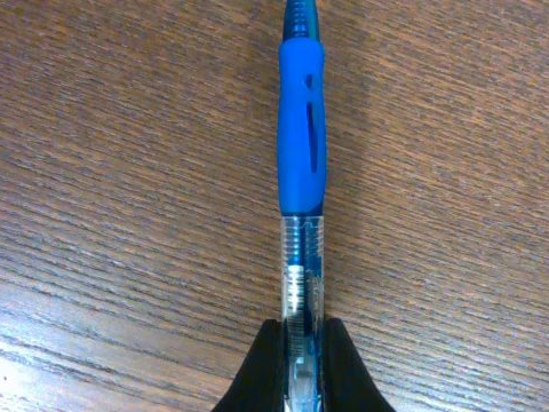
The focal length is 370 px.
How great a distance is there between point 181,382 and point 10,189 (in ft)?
0.232

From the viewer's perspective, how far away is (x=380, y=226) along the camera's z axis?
0.101 m

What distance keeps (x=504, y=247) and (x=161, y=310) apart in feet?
0.318

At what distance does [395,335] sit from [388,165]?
0.047 m

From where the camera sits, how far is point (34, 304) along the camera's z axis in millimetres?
107

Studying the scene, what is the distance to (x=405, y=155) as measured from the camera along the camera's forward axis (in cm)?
10.0

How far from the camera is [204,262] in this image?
0.104 metres

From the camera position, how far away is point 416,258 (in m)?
0.100

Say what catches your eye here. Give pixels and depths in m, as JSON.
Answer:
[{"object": "blue pen", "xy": [302, 136], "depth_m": 0.084}]

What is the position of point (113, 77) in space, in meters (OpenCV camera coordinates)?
(-0.044, -0.035, 0.106)

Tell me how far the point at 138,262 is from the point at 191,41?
0.205 feet

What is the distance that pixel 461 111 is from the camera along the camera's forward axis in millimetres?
100

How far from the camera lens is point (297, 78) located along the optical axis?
0.277 ft

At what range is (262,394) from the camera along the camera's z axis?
0.198 ft

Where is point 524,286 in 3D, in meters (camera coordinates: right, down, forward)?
(0.070, 0.023, 0.098)
